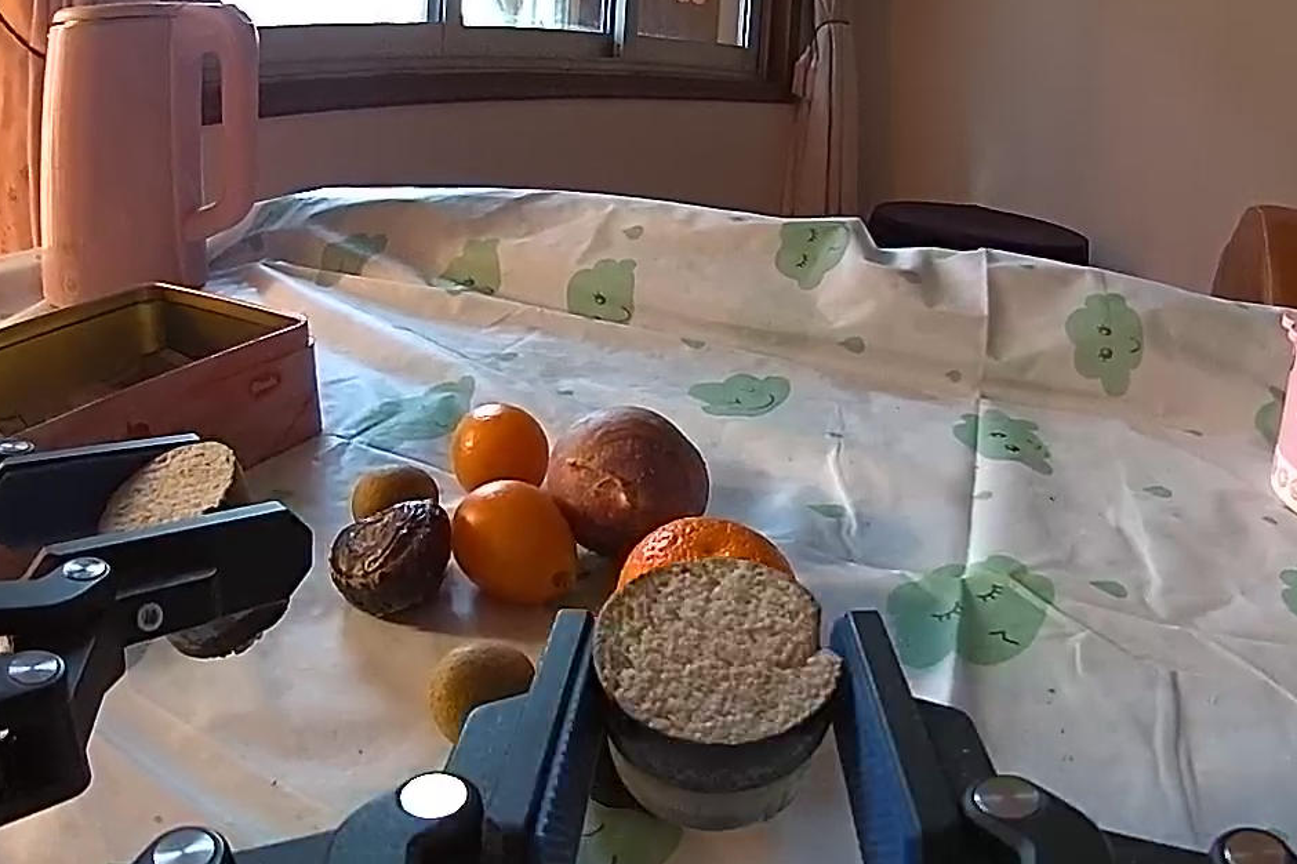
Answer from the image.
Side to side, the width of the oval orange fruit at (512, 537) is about 35 mm.
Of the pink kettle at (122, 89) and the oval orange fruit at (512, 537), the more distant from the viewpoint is the pink kettle.
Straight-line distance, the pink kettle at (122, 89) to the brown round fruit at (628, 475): 483 mm.
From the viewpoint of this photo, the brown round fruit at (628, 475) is 240 mm away.
